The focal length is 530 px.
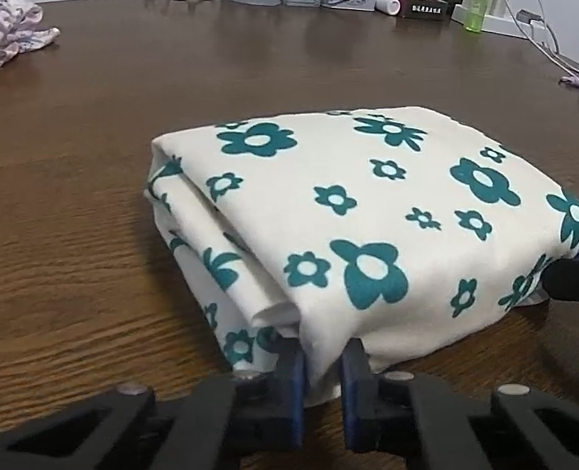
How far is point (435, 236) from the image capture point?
0.565ft

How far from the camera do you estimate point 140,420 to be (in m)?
0.087

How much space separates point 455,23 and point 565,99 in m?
0.334

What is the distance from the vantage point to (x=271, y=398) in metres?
0.104

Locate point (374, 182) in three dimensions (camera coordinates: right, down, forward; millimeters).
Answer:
(30, -19, 189)

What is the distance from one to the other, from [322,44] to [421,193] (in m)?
0.427

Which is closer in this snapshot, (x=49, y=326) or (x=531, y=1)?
(x=49, y=326)

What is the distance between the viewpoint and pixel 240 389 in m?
0.102

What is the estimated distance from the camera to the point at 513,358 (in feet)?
0.700

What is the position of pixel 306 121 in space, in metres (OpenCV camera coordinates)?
(0.007, -0.049, 0.223)

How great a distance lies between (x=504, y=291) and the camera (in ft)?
0.630

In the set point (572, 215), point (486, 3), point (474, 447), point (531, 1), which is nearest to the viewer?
point (474, 447)

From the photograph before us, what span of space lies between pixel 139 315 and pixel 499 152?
171 mm

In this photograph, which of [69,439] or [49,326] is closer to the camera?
[69,439]

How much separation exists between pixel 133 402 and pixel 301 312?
2.42 inches

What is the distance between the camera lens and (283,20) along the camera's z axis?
64.1 cm

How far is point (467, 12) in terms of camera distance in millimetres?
856

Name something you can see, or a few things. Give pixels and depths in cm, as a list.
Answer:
- floral garment (365, 225): 16.8 cm
